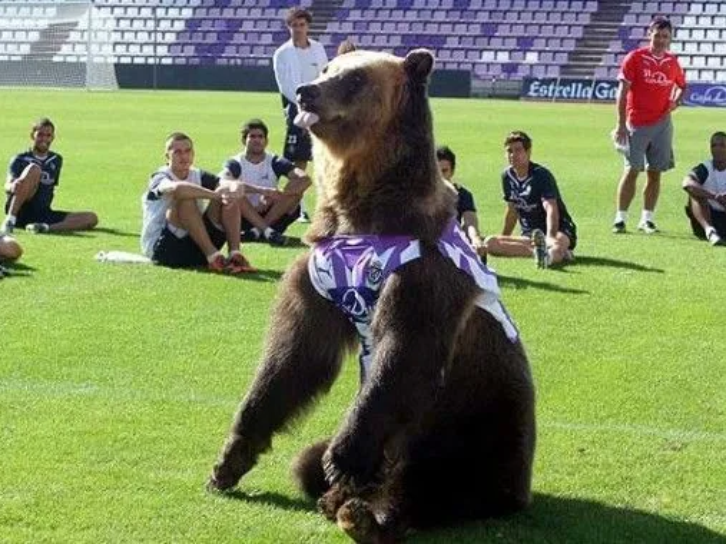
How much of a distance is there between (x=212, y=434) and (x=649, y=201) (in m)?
9.90

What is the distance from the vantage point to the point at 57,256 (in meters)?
11.9

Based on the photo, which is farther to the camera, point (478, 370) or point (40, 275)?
point (40, 275)

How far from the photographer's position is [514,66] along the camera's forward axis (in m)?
54.4

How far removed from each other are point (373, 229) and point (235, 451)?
111 cm

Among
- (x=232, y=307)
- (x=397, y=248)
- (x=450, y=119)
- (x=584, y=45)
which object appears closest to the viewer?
(x=397, y=248)

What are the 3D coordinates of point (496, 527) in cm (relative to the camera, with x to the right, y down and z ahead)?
(48, 91, 496)

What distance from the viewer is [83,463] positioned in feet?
18.6

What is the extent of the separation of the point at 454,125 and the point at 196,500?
27.2 metres

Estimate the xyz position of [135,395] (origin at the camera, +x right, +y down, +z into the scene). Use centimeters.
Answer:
(-115, 62, 696)

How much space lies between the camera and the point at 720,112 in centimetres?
4275

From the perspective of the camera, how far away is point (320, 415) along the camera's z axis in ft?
22.0

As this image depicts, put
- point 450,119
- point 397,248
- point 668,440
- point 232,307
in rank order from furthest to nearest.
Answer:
point 450,119 → point 232,307 → point 668,440 → point 397,248

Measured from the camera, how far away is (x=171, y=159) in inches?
452

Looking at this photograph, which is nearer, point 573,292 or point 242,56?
point 573,292

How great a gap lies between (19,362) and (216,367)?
1.09 m

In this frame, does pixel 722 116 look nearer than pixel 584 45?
Yes

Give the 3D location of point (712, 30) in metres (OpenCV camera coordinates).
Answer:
(13.41, -9.26, 53.45)

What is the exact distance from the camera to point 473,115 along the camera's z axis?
1444 inches

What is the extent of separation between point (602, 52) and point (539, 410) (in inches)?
1926

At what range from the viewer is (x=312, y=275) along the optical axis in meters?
4.87

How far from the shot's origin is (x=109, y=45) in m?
59.2

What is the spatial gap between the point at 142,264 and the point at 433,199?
275 inches
